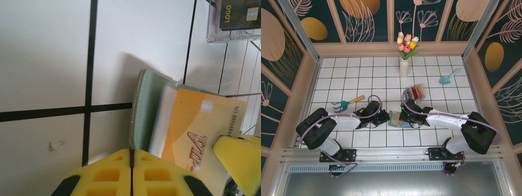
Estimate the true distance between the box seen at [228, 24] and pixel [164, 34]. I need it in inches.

Roughly 3.4 in

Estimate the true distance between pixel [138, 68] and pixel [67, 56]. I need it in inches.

Roughly 1.9 in

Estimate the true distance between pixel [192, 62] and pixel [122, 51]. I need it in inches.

Roughly 3.5 in

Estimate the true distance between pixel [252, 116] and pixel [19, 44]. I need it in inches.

Roughly 21.4 in

